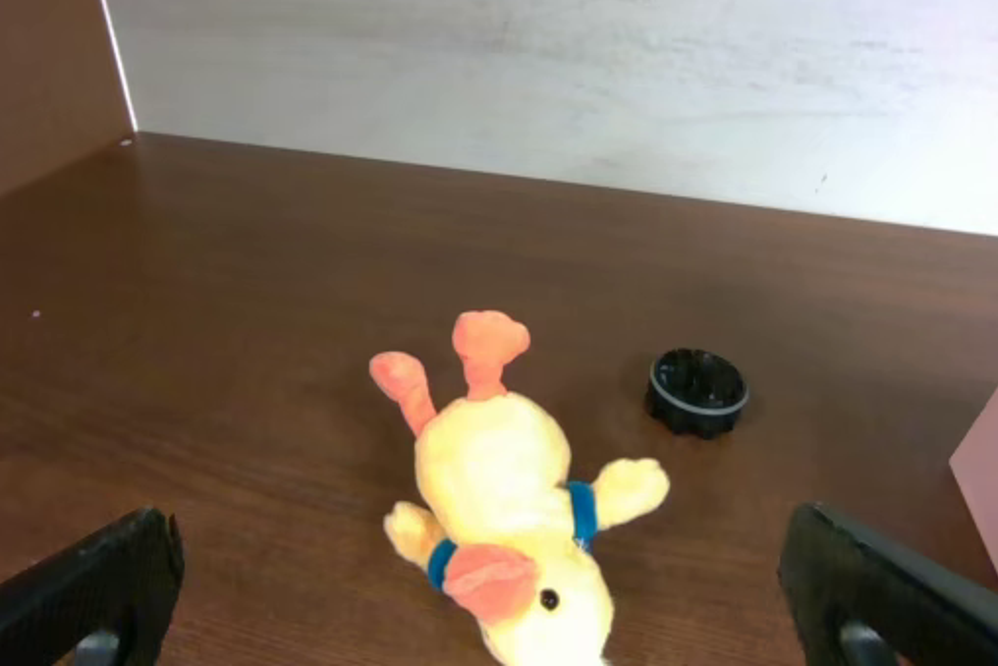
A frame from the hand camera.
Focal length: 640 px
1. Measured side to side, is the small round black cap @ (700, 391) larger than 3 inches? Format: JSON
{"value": false}
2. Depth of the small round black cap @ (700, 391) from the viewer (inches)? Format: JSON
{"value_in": 13.9}
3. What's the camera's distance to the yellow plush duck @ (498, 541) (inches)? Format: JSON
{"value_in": 9.4}
